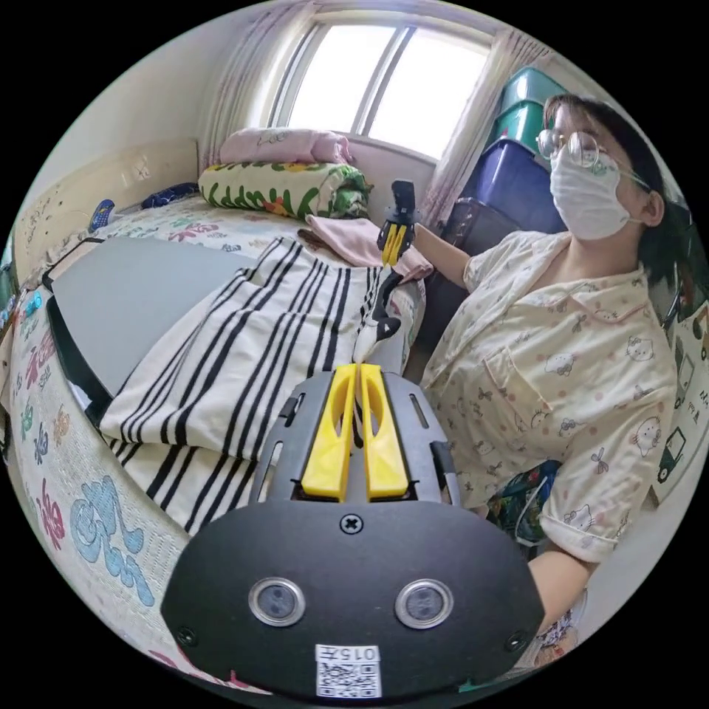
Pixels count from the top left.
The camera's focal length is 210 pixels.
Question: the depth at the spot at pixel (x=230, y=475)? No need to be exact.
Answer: About 239 mm.

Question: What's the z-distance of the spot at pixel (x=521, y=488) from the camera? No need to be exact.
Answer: Depth: 705 mm.

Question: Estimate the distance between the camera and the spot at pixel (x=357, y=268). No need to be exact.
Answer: 725 mm.

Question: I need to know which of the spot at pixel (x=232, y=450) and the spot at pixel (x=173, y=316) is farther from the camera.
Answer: Probably the spot at pixel (x=173, y=316).

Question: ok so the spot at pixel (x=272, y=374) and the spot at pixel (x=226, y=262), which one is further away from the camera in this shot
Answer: the spot at pixel (x=226, y=262)

